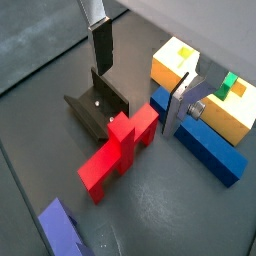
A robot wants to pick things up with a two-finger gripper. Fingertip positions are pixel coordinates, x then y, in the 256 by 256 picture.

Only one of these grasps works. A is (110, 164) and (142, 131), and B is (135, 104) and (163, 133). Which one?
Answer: A

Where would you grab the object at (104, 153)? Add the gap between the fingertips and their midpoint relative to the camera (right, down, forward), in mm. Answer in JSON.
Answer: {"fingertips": [[110, 118], [144, 152]], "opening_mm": 76, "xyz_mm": [2, 8, 262]}

